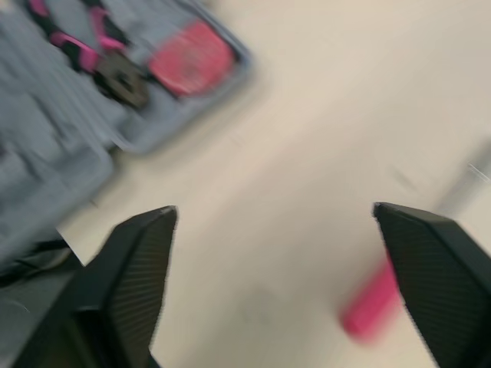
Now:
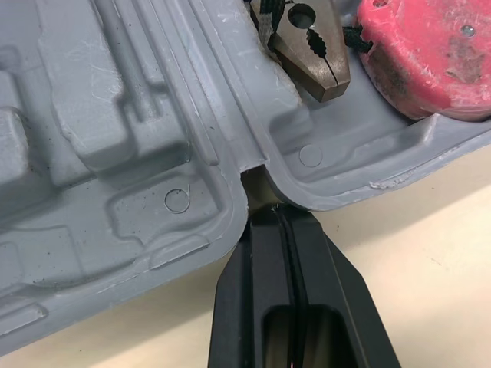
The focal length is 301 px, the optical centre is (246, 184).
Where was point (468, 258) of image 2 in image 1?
[320, 98]
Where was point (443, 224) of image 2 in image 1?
[305, 87]
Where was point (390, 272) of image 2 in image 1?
[285, 114]
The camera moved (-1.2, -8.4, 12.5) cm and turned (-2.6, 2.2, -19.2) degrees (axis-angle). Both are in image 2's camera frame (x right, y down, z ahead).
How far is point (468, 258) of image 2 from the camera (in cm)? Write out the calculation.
In image 1: (320, 98)
Lens distortion: small
Without the rotation = (320, 98) rotated by (2.6, -2.2, 19.2) degrees = (335, 112)
Disparity in y = 112 - 258 = -146 px
Pixels from centre = 112 - 184 = -72 px
Depth = (focal length * move down - pixels from centre * move ahead) / disparity = (301 * (-8.4) - (-72) * 12.5) / (-146) = (-2528.4 - (-900)) / (-146) = -1628.4 / (-146) = 11.2 cm
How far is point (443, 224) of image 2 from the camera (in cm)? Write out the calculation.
In image 1: (305, 87)
Lens distortion: small
Without the rotation = (305, 87) rotated by (2.6, -2.2, 19.2) degrees = (325, 96)
Disparity in y = 96 - 224 = -128 px
Pixels from centre = 96 - 184 = -88 px
Depth = (focal length * move down - pixels from centre * move ahead) / disparity = (301 * (-8.4) - (-88) * 12.5) / (-128) = (-2528.4 - (-1100)) / (-128) = -1428.4 / (-128) = 11.2 cm
